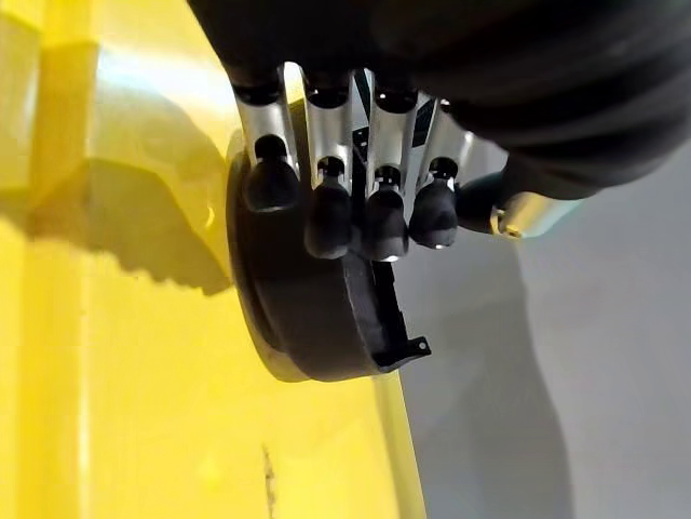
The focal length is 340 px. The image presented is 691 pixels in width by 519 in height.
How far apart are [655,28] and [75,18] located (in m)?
0.173

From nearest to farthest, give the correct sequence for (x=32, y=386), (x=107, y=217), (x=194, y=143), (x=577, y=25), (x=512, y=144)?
(x=577, y=25)
(x=512, y=144)
(x=32, y=386)
(x=107, y=217)
(x=194, y=143)

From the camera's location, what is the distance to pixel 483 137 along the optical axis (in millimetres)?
70

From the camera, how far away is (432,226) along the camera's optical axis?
10.4 centimetres

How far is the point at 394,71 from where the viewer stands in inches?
2.46

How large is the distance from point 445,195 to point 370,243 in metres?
0.027

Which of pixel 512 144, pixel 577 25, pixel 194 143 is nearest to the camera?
pixel 577 25

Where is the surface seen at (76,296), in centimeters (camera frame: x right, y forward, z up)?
(-8.7, 10.6, -0.6)

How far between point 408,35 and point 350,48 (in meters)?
0.013

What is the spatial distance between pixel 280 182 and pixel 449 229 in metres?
0.056

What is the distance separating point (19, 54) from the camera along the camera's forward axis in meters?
0.106

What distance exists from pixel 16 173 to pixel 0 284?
34 millimetres

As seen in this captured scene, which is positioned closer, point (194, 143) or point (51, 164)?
point (51, 164)

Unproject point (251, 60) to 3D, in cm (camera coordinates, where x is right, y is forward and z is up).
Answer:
(-2.4, 8.1, 5.2)

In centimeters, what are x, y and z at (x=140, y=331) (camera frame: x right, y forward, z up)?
(-7.7, 12.3, -1.9)

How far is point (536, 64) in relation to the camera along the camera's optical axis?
1.83 inches

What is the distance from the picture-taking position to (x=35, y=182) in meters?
0.105

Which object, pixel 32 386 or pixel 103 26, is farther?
pixel 103 26

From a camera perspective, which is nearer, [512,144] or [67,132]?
[512,144]

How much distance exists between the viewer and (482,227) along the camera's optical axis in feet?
0.355

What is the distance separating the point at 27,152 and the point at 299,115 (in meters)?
0.107

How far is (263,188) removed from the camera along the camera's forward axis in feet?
0.356

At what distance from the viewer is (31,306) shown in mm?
99
